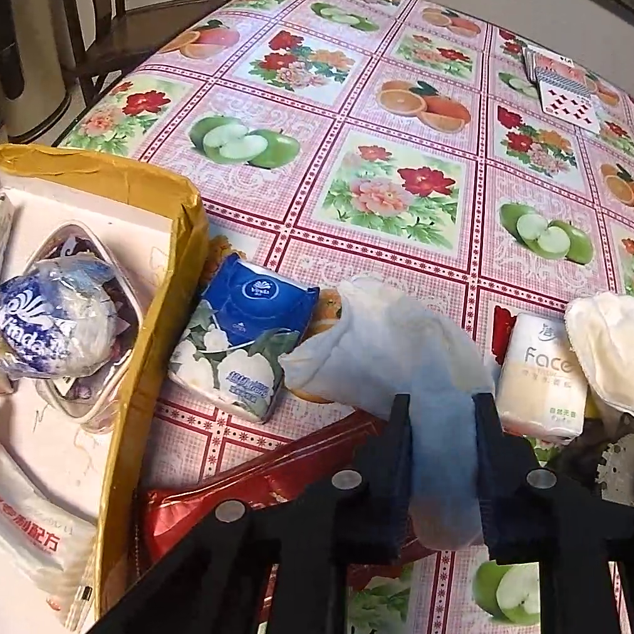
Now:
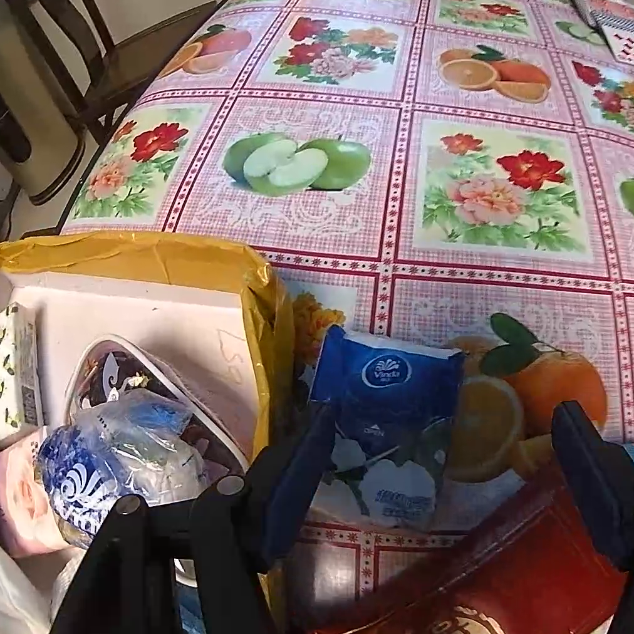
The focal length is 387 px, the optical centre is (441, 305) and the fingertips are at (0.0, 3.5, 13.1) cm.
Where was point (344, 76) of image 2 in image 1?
[300, 85]
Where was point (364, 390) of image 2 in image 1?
[240, 298]
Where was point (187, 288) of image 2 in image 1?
[138, 209]
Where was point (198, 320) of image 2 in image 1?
[139, 238]
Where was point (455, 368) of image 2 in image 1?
[311, 298]
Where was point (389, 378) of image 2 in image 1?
[261, 293]
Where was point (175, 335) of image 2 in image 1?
[120, 246]
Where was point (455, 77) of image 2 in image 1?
[388, 102]
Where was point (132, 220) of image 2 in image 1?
[112, 154]
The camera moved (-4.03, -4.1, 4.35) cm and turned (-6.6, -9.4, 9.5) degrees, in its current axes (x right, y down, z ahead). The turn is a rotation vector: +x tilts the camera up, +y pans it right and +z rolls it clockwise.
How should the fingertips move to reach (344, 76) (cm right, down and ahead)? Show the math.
In image 1: (300, 85)
Lens distortion: too large to triangulate
Estimated depth: about 23.4 cm
Right of the camera: about -6.9 cm
Down from the camera: about -16.3 cm
Offset = (right, down, depth) - fingertips = (-6.9, -16.3, 23.4) - (0.0, 3.5, 13.1) = (-6.9, -19.8, 10.3) cm
Between the fingers? no
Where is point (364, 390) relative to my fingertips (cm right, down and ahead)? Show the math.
In image 1: (240, 298)
Lens distortion: significant, but it mostly cancels in the depth
Corrected for the turn = (240, 298) rotated by (6.6, 9.4, -9.5) degrees = (312, 281)
Parallax in y = 281 - 390 = -109 px
Pixels from centre = 281 - 305 = -24 px
Depth = (focal length * move down - pixels from centre * move ahead) / parallax = (387 * (-4.1) - (-24) * 4.35) / (-109) = (-1586.7 - (-104.4)) / (-109) = -1482.3 / (-109) = 13.6 cm
Right of the camera = (x - centre x) * depth / focal length = (364 - 441) * 13.6 / 387 = -2.7 cm
Down from the camera = (y - centre y) * depth / focal length = (390 - 305) * 13.6 / 387 = 3.0 cm
Offset = (right, down, depth) - fingertips = (-2.7, 3.0, 13.6) - (0.0, 3.5, 13.1) = (-2.7, -0.5, 0.5) cm
Between the fingers? maybe
